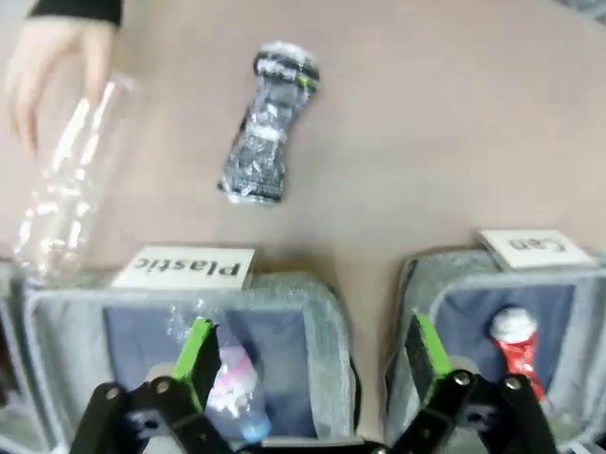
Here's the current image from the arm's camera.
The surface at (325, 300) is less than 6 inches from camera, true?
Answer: No
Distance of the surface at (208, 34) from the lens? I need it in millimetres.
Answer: It's 299 millimetres away.
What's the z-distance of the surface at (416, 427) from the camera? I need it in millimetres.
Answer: That's 76 millimetres.
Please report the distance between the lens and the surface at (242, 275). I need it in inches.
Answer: It's 10.7 inches away.
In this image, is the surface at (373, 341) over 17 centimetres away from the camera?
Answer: Yes
